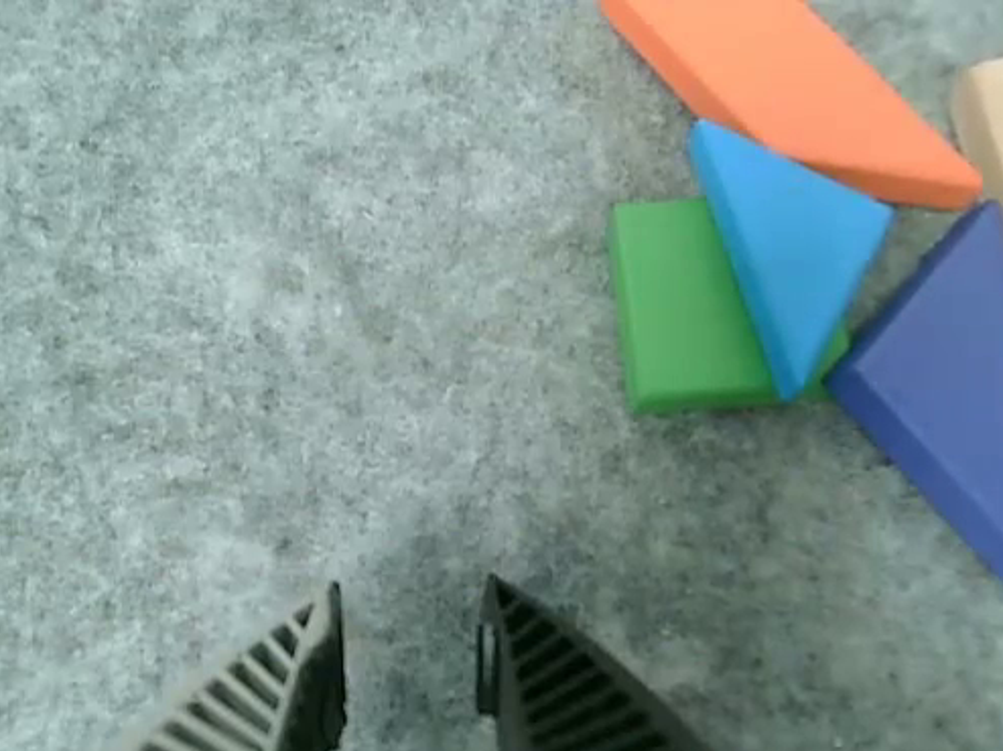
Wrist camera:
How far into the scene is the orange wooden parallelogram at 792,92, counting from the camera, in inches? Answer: around 5.8 in
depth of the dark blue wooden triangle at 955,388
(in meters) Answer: around 0.141 m
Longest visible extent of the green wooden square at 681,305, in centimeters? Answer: around 3.4 cm
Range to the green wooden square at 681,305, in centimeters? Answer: around 14.3 cm
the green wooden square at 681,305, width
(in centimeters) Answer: around 1.8 cm
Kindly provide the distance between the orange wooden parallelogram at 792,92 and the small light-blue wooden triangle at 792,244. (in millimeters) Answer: around 29 mm
